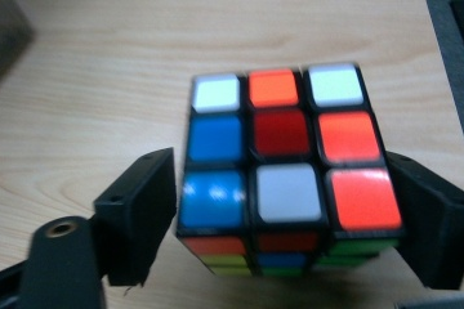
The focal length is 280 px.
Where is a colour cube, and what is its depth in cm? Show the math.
Position in the image: (290, 209)
Edges: (183, 181), (386, 162)
Apparent size = √((386 − 183)² + (181 − 162)²) = 204 px
Physical size ≈ 5.3 cm
Depth = focal length × physical size / apparent size = 280 × 5.3 / 204 = 7.3 cm
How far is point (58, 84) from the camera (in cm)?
18.7
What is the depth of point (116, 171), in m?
0.146
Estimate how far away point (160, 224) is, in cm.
8.3
